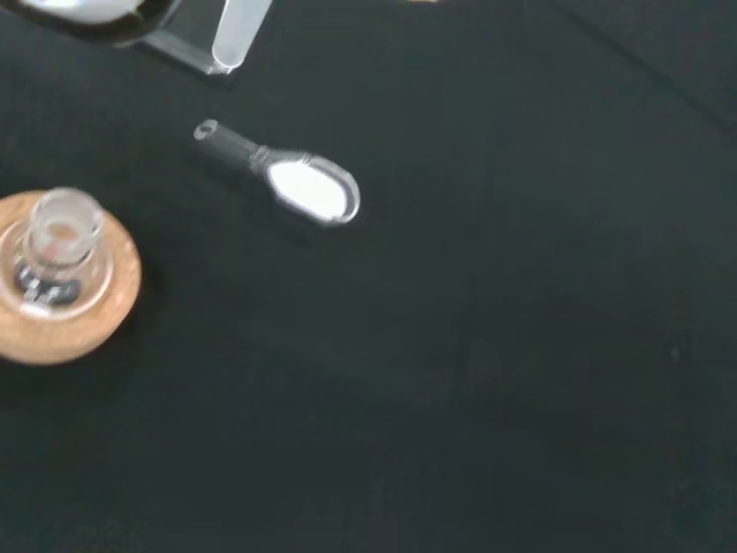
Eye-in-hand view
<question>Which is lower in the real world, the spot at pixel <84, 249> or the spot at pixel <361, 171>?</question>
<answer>the spot at pixel <361, 171></answer>
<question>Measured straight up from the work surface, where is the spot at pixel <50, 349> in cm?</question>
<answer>2.7 cm</answer>
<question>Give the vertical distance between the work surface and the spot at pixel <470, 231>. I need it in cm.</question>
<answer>0.0 cm</answer>
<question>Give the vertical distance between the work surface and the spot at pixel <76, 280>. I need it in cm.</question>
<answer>4.4 cm</answer>
